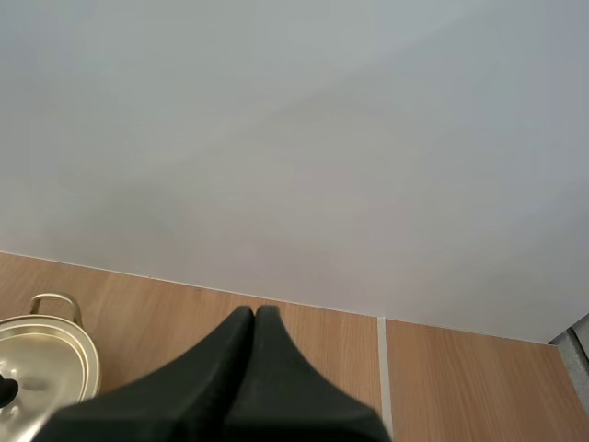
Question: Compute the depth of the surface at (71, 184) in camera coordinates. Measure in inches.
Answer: 16.3

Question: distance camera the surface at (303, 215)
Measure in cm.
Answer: 40.5

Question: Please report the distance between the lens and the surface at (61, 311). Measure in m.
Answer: 0.478

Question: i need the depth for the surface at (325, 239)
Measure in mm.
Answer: 429

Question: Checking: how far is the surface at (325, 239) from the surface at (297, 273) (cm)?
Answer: 7.8

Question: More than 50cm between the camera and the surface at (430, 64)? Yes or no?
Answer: no

